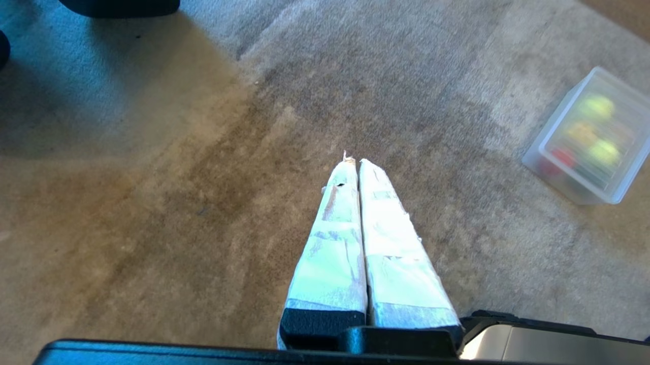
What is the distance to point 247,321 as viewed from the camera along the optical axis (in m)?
0.592

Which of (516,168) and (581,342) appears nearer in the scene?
(581,342)

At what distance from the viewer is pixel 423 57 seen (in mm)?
771

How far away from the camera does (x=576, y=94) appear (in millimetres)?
699

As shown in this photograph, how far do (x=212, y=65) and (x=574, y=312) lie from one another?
0.910m

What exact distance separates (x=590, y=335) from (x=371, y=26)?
0.718 metres

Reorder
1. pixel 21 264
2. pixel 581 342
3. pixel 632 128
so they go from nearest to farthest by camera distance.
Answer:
pixel 581 342
pixel 21 264
pixel 632 128

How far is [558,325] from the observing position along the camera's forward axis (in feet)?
1.356

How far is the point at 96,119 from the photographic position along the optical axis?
66.8cm

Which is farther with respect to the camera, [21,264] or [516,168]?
[516,168]

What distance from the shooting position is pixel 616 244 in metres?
0.688

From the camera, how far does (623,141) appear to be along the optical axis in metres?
0.689

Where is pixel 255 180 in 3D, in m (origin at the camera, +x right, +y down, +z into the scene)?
(-0.140, -0.015, 0.662)

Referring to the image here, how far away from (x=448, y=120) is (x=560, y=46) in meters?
0.384

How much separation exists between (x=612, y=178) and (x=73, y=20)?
1199mm

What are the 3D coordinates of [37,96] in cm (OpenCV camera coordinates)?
(-59.4, -18.9, 67.1)

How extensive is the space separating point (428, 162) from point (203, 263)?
1.630 ft

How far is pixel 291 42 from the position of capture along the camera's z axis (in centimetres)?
75.3

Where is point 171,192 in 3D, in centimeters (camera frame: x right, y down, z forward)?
(-30.2, 1.0, 64.1)

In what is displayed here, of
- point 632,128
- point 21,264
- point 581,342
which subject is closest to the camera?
point 581,342

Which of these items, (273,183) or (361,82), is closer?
(273,183)

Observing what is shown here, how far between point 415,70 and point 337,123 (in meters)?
0.235

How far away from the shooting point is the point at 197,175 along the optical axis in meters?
0.654
